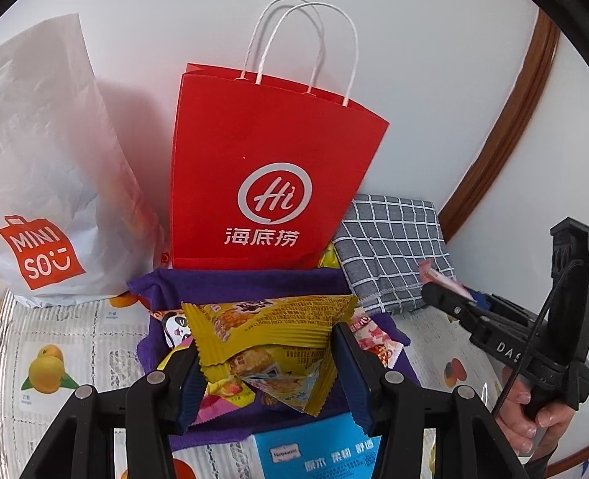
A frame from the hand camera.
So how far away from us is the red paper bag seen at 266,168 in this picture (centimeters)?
Around 25.3 centimeters.
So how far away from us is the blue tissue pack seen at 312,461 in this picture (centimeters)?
Around 16.5 centimeters.
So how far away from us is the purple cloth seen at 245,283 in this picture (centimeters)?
Around 34.3 centimeters.
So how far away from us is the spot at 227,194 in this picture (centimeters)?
Around 26.0 centimeters.
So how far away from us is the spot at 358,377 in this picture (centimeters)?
Around 7.3 centimeters.
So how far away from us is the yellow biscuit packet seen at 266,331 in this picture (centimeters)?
Around 9.5 centimeters.
